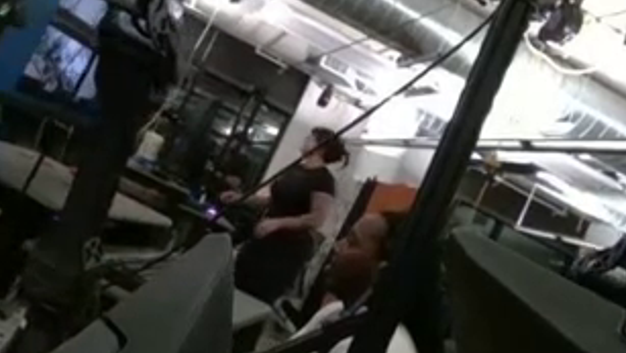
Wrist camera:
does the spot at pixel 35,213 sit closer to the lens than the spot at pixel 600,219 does yes
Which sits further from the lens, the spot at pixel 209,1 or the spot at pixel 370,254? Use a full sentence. Out of the spot at pixel 370,254 and the spot at pixel 209,1, the one further from the camera is the spot at pixel 209,1.
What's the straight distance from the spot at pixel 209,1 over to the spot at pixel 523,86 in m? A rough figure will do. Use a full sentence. The distance separating the spot at pixel 209,1 and the spot at pixel 523,86 is roughly 2.6 m.
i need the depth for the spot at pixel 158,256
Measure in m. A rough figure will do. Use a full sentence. The estimated depth of the spot at pixel 158,256 from the camera is 1.4 m.
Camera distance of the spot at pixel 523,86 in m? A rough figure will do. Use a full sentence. From the viewpoint of this photo, the spot at pixel 523,86 is 4.9 m away.
